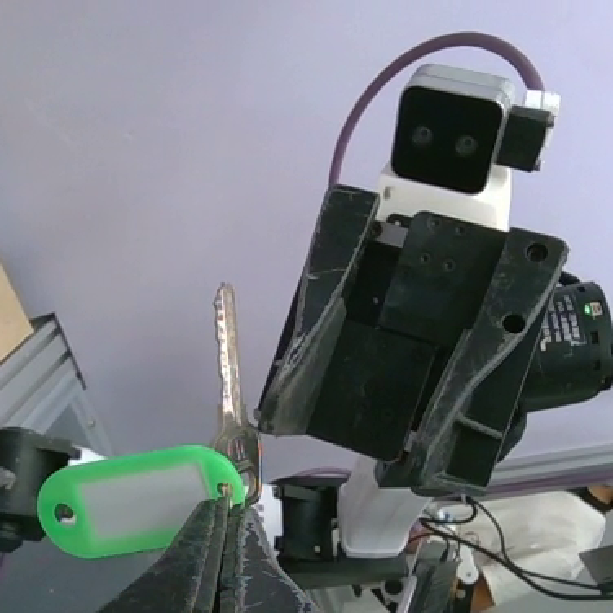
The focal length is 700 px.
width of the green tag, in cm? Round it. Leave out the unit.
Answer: 2
